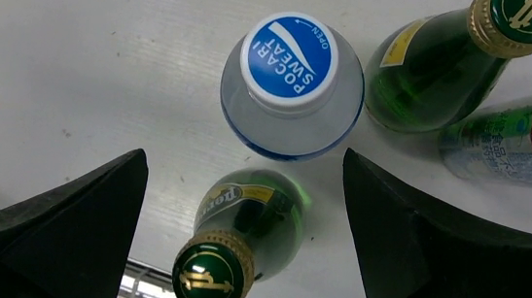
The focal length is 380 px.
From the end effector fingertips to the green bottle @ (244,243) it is 32mm.
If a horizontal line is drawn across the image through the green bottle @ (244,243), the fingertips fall above it.
